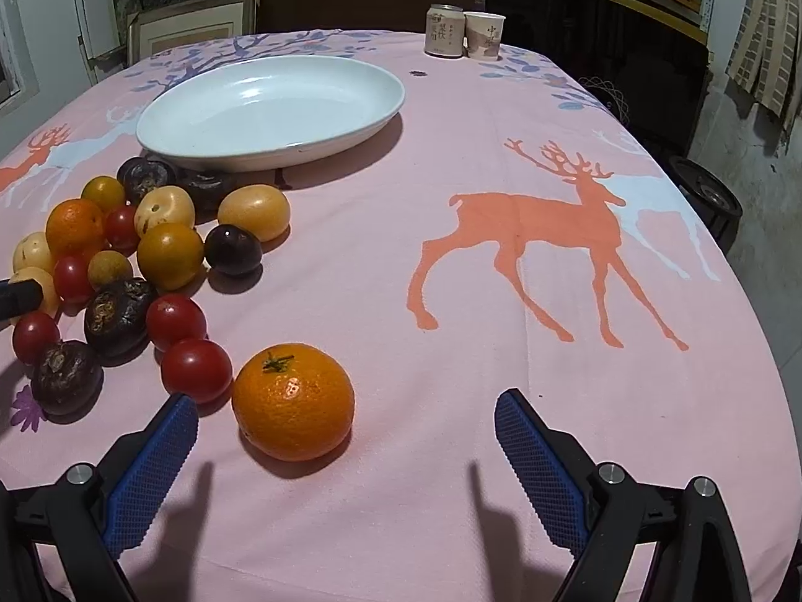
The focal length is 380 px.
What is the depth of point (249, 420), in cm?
12.4
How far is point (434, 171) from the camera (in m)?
0.281
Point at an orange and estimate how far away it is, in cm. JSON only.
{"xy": [291, 395], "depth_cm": 12.3}
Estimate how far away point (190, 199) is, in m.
0.225
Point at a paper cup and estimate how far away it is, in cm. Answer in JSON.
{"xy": [484, 29], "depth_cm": 48.9}
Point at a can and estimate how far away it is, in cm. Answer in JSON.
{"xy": [446, 20], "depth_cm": 48.5}
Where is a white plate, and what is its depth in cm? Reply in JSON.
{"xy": [271, 113], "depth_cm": 35.1}
